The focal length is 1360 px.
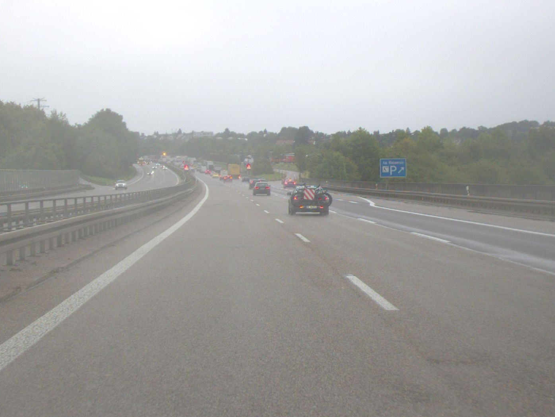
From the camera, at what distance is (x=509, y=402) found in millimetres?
9721

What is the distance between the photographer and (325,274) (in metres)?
22.6

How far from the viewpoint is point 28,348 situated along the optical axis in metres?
12.5

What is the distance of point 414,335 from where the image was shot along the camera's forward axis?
1369 centimetres

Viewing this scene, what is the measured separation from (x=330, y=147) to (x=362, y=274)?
4050 centimetres

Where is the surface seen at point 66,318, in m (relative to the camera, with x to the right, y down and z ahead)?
(-2.37, 1.22, 15.21)

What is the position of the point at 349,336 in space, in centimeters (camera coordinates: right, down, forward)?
(72, 127, 1358)

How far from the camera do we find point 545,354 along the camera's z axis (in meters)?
12.2

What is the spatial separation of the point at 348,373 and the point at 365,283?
32.2 feet

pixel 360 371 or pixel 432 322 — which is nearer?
pixel 360 371

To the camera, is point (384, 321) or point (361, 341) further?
point (384, 321)

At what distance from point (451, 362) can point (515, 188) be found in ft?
217

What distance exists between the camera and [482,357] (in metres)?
12.0

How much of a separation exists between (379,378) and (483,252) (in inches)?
760

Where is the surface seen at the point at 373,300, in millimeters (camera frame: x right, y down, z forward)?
(1239, 1186, 17604)

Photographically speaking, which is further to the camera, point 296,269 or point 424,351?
point 296,269

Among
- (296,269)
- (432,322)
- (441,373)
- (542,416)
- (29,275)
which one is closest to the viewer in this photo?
(542,416)

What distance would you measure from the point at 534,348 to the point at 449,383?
7.68ft

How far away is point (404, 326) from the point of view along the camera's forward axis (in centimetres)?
1457

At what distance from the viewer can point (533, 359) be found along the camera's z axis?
11910 mm

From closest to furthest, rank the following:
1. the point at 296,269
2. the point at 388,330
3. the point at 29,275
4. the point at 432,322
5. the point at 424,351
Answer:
the point at 424,351
the point at 388,330
the point at 432,322
the point at 29,275
the point at 296,269

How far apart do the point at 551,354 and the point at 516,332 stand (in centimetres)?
182

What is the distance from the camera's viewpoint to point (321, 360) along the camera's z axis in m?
11.9
